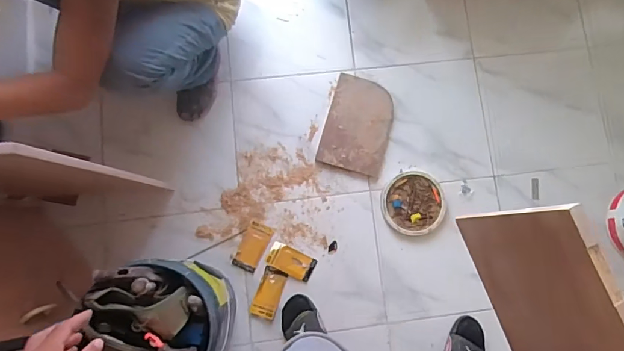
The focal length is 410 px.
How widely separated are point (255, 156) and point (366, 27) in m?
0.525

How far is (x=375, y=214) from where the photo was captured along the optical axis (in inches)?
47.55

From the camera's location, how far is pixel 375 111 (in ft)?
4.057

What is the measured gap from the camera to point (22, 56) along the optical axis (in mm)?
1377

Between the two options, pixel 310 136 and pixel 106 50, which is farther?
pixel 310 136

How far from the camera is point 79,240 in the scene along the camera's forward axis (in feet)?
4.039

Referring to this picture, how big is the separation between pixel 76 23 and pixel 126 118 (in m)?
0.499

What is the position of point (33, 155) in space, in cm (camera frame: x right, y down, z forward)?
(-43.7, -3.4, 71.9)

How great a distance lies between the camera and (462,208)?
3.862ft

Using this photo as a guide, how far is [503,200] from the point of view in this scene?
117.7cm

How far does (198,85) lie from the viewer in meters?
1.229

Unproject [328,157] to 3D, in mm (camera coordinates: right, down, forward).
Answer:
(55, -54, 1229)

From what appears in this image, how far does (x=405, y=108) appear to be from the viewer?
4.049 feet

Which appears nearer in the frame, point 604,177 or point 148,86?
point 148,86

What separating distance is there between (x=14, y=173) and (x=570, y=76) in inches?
63.26

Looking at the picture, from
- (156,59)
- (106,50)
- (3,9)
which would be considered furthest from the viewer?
(3,9)

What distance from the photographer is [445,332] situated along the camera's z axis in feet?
3.705

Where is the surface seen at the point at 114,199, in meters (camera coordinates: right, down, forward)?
(-0.559, 0.067, 1.270)

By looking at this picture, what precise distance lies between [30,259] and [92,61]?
16.03 inches

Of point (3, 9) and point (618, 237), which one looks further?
point (3, 9)

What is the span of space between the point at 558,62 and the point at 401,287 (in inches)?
33.08

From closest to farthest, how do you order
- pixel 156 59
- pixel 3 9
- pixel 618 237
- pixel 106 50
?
pixel 106 50, pixel 156 59, pixel 618 237, pixel 3 9

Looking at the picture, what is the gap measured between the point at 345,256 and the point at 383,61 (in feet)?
1.992
